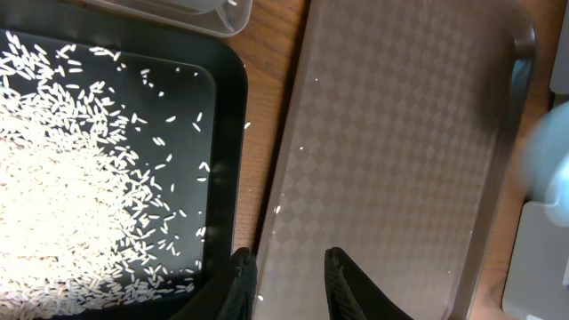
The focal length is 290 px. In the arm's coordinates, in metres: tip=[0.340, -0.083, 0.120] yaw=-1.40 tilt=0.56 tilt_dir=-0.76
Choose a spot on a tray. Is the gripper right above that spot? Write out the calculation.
Tray: at (413, 72)
Where the gripper would land: (206, 185)
Gap right in the image ≈ 0.198 m
Gap up in the image ≈ 0.095 m
Image right, in the arm's axes = (cos(yaw), sin(yaw)) = (cos(-1.40), sin(-1.40)) = (0.170, -0.985)
Image up, in the arm's axes = (-sin(yaw), cos(yaw)) = (0.985, 0.170)
Move = gap right × image right + gap up × image up = 0.198 × (0.170, -0.985) + 0.095 × (0.985, 0.170) = (0.127, -0.179) m
New position = tip + move = (0.340, -0.083) + (0.127, -0.179) = (0.467, -0.262) m
Length of the move = √(0.127² + (-0.179)²) = 0.219 m
Lined up (within 0.02 m)? 0.219 ≥ 0.02, so no
